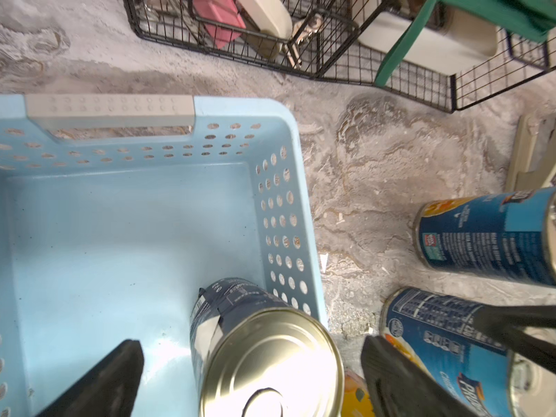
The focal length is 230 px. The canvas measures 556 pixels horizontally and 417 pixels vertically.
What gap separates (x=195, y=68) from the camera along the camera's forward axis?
21.2cm

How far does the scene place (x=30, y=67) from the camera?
0.161 meters

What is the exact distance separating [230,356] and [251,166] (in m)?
0.151

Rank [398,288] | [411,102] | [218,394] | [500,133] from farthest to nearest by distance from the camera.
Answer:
[500,133] > [411,102] > [398,288] > [218,394]

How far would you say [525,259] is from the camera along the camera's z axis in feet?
0.720

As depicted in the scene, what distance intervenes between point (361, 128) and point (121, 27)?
0.835ft

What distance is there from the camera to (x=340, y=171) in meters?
0.267

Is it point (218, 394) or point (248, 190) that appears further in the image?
point (248, 190)

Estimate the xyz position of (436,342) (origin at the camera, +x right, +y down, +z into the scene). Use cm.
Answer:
(13.8, 11.0, 22.0)

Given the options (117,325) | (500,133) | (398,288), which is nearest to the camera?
(117,325)

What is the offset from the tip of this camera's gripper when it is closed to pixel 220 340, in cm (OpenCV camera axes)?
(-1.7, 0.6, 1.4)

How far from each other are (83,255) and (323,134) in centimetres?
24.6

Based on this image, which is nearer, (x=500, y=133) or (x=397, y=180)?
(x=397, y=180)

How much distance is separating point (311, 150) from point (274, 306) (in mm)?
174

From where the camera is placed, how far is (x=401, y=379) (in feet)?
0.244

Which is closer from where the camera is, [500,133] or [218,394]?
[218,394]

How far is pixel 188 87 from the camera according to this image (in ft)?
0.683

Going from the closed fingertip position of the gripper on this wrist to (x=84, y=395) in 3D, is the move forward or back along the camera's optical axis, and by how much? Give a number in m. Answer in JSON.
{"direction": "back", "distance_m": 0.038}

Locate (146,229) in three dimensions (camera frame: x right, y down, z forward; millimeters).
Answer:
(-110, 17, 184)

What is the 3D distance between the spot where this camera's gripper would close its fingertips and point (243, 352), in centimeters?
1.8

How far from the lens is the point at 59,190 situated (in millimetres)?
161

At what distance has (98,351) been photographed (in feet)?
0.537

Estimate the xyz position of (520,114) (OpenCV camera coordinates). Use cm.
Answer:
(36.9, -13.5, 40.8)

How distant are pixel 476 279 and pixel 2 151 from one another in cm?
49.0

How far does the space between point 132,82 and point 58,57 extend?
2.13 inches

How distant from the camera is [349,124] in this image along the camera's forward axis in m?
0.276

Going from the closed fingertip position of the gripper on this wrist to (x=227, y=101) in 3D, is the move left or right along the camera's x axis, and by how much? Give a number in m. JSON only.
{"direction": "left", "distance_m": 0.020}
